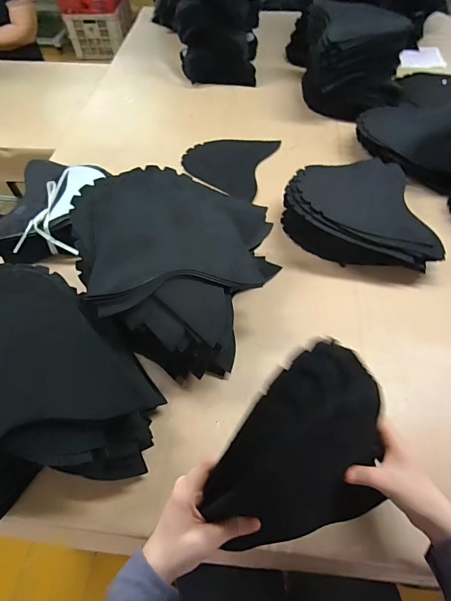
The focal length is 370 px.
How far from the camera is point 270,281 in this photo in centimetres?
69.6

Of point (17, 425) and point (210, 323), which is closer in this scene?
point (17, 425)

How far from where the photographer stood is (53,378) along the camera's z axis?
1.531 ft

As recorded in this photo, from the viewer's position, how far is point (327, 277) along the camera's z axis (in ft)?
2.315

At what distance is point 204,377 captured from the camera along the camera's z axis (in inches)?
23.39

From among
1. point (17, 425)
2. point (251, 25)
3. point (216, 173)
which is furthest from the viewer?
point (251, 25)

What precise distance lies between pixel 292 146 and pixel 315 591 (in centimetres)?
91.3

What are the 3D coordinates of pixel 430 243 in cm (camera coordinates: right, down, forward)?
(36.7, -10.2, 66.9)

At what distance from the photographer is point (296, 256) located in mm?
740

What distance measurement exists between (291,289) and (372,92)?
0.604 m

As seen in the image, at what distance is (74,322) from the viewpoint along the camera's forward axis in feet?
1.596

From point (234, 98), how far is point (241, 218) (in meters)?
0.607

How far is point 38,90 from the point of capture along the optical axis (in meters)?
1.190

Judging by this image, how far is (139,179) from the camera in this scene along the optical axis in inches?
22.75

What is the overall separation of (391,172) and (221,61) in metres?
0.607

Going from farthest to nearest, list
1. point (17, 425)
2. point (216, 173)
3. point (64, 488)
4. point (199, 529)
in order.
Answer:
1. point (216, 173)
2. point (64, 488)
3. point (17, 425)
4. point (199, 529)

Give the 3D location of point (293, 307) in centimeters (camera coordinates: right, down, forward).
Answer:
(12.2, 1.3, 66.6)

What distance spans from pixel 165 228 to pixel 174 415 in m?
0.280

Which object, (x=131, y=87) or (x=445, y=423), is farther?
(x=131, y=87)

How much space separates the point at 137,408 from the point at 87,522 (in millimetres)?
163

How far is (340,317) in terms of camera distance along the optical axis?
0.651m

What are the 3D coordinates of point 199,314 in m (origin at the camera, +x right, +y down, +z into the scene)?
(-0.038, 0.020, 0.542)

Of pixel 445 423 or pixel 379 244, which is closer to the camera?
pixel 445 423
